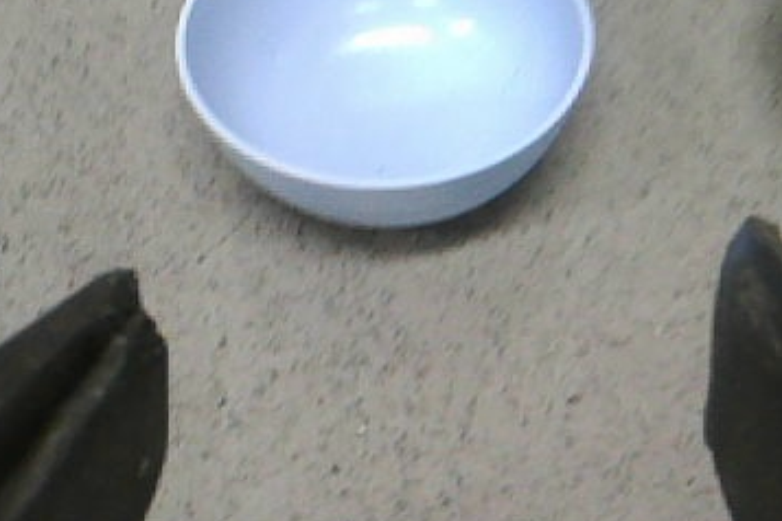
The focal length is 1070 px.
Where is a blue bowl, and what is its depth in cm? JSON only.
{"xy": [386, 58], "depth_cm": 39.2}
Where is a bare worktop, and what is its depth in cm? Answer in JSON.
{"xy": [417, 469], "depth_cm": 30.3}
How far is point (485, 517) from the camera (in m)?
0.294
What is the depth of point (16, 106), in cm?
38.7
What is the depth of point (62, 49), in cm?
40.6
